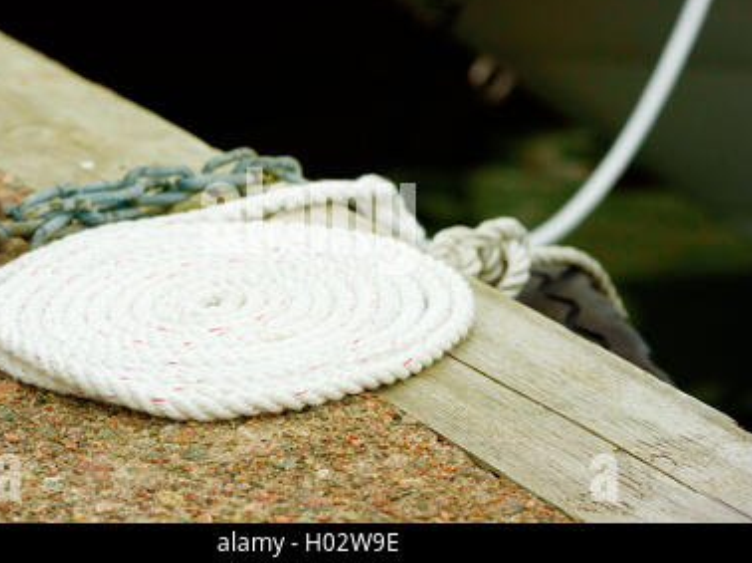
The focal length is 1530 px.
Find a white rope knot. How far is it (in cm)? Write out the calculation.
Pixel: (488, 253)
Endpoints: (434, 239), (530, 263)
Apparent size = sqrt((530 - 434)^2 + (263 - 239)^2) = 99 px
Real size ≈ 7.9 cm
Depth = focal length * real size / apparent size = 1530 * 7.9 / 99 = 122.1 cm
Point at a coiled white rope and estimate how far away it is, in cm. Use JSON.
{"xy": [239, 301], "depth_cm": 111.8}
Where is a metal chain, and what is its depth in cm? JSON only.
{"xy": [122, 199], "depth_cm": 122.2}
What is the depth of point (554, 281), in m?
1.360
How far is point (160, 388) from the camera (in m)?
0.997
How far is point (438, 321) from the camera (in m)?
1.080
